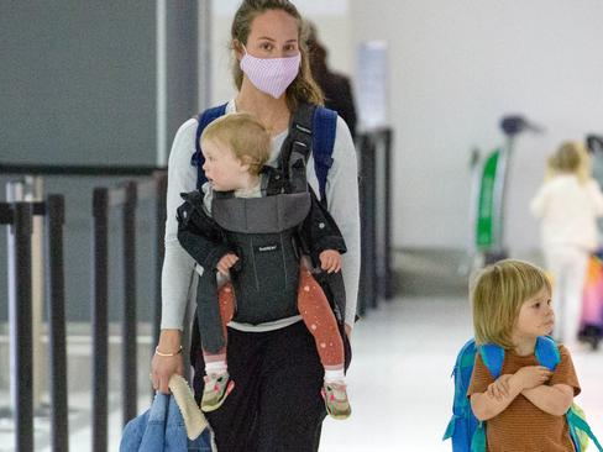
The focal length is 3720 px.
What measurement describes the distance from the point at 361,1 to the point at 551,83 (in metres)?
1.85

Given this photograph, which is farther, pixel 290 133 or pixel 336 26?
pixel 336 26

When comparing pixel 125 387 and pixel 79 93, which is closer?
pixel 125 387

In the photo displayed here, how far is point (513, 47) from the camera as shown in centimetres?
3295

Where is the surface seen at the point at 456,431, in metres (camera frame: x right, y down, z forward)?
(0.36, 0.48, 8.72)

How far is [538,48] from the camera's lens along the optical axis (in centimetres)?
3295

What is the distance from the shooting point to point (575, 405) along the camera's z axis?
28.9 feet

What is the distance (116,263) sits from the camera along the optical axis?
64.4 feet

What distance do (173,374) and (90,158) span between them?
1200cm

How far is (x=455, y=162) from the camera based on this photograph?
33.2m

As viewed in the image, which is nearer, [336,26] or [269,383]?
[269,383]

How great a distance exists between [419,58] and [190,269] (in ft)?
81.7

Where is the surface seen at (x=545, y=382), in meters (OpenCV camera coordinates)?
(0.56, 0.36, 8.51)

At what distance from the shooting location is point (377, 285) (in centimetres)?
3029

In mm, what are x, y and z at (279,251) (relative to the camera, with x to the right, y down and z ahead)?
(-46, 54, 7915)

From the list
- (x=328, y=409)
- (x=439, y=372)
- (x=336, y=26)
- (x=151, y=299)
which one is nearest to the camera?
(x=328, y=409)

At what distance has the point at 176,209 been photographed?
8.24m

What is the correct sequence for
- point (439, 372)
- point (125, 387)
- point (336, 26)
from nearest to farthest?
point (125, 387)
point (439, 372)
point (336, 26)

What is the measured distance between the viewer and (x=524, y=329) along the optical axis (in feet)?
27.6

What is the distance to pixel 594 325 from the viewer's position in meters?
24.0

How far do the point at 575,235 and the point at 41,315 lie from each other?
22.4ft

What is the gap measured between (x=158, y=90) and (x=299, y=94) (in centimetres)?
1125

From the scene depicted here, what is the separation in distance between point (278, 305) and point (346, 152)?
448 millimetres
